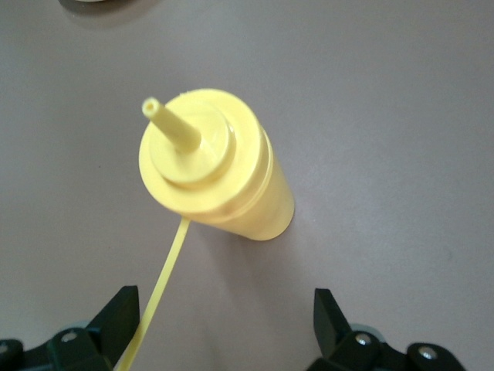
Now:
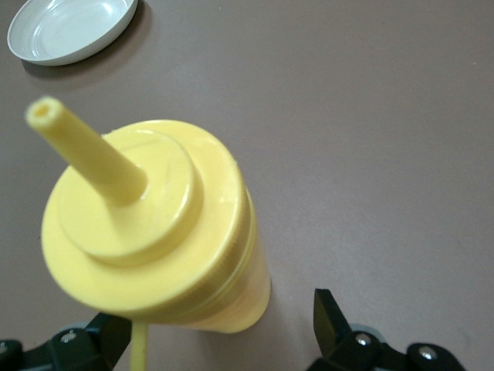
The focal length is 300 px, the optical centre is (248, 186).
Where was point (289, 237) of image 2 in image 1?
[315, 172]
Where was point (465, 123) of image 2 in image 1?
[484, 75]
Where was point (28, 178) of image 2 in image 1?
[81, 114]
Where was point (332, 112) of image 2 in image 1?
[361, 60]
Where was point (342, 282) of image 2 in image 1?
[357, 210]
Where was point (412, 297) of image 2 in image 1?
[412, 223]
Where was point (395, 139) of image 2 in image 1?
[417, 89]
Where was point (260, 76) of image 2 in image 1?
[294, 20]
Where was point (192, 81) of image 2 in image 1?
[228, 23]
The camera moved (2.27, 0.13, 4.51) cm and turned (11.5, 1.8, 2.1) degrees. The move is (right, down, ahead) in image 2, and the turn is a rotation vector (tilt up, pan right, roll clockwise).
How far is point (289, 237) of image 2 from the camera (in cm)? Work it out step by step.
Same point in image 1: (315, 172)
Lens distortion: small
With the camera's turn undone = (315, 172) rotated by (-11.5, -1.8, -2.1) degrees = (306, 230)
Parallax in x = 306 - 289 = 17 px
Pixels from centre = 306 - 248 = 58 px
Depth = (focal length × move right - pixels from centre × move ahead) / parallax = (300 × 2.27 - 58 × 4.51) / 17 = (681 - 261.58) / 17 = 419.42 / 17 = 24.7 cm
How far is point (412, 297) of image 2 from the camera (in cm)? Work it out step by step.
Same point in image 1: (412, 223)
Lens distortion: small
With the camera's turn undone = (412, 223) rotated by (-11.5, -1.8, -2.1) degrees = (409, 279)
Parallax in y = 279 - 297 = -18 px
Pixels from centre = 279 - 186 = 93 px
Depth = (focal length × move down - pixels from centre × move ahead) / parallax = (300 × 0.13 - 93 × 4.51) / (-18) = (39 - 419.43) / (-18) = -380.43 / (-18) = 21.1 cm
